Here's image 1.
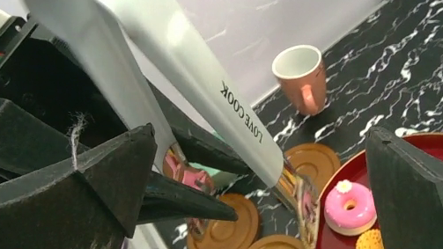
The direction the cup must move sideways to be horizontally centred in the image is left.
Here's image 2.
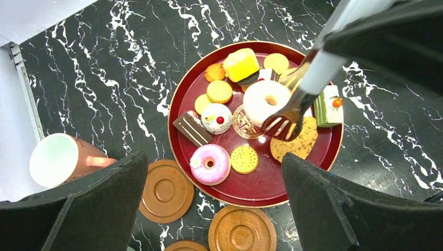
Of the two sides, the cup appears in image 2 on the left.
